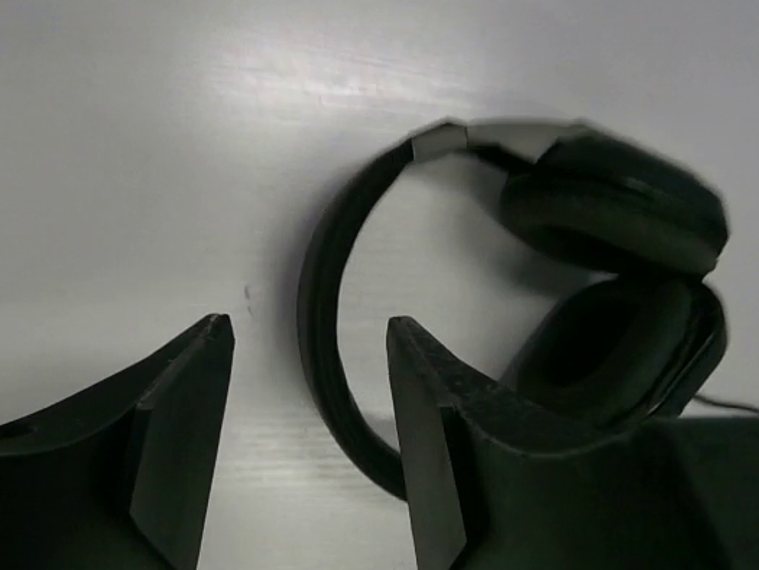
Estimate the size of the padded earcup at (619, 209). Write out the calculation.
Real span ~ 8.7 cm
Edges: (512, 175), (724, 242)
Span in the image = sqrt((724 - 512)**2 + (242 - 175)**2) = 222 px
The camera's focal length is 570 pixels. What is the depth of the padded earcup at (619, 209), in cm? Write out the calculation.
Distance = focal length * real span / span in the image = 570 * 8.7 / 222 = 22.3 cm
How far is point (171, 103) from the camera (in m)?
0.219
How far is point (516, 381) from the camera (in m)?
0.272
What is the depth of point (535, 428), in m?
0.073
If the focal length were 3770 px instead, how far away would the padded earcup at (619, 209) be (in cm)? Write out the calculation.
Distance = focal length * real span / span in the image = 3770 * 8.7 / 222 = 147.7 cm
